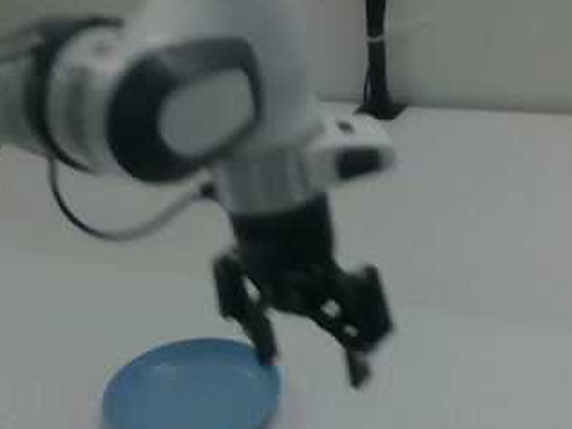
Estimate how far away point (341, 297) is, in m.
0.835
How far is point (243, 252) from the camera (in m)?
0.801
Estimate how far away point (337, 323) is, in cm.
82.0
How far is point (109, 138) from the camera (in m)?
0.661
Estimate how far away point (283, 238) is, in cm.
77.8
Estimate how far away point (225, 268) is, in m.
0.862
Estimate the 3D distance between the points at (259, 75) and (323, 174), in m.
0.088
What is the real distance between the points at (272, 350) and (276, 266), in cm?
13.2
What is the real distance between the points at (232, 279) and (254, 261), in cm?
7.2
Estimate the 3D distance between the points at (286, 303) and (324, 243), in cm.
6.7
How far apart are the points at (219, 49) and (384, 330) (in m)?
0.254
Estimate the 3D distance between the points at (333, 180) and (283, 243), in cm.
5.7
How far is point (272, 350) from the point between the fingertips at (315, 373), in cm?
4.5
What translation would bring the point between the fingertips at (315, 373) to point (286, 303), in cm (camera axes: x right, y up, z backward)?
-2.6, 5.6, 4.3
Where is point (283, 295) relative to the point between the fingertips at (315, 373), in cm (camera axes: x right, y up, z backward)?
-2.9, 6.1, 4.6
